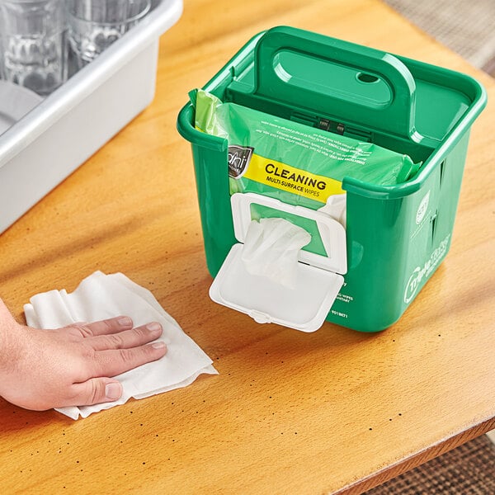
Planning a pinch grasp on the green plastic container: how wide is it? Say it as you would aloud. Twenty-seven centimetres
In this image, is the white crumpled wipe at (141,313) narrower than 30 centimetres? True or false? True
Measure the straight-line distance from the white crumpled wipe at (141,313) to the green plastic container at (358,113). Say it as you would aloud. Twenty-nine centimetres
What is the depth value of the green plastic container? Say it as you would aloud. One hundred twenty-seven centimetres
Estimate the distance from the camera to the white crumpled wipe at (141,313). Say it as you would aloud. One hundred thirty-three centimetres
